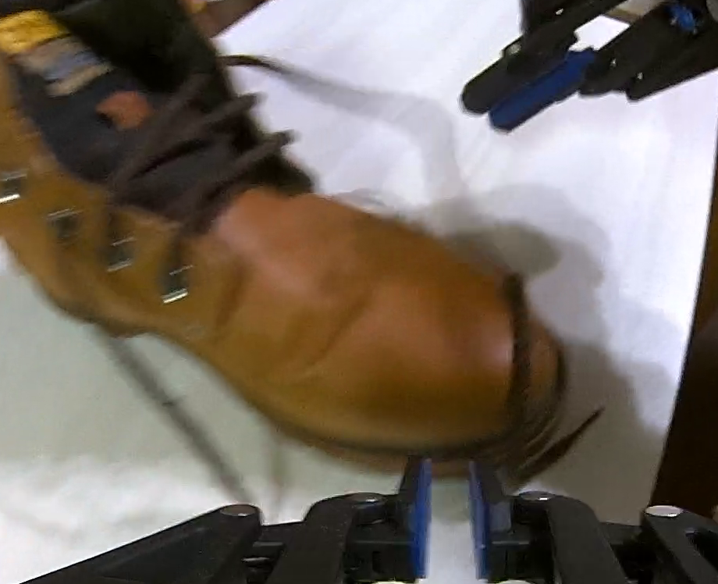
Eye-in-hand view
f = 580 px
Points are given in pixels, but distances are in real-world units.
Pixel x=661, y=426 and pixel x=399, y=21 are 41 centimetres apart.
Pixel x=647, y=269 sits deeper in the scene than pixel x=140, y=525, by 8 centimetres.
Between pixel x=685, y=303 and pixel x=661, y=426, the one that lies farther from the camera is pixel x=685, y=303.
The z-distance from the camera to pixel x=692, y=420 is 96 centimetres.
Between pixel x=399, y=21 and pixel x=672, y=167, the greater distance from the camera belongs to pixel x=399, y=21.
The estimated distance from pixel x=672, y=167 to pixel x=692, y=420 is 79 centimetres.
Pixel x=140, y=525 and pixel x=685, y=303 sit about 30 centimetres from each other.
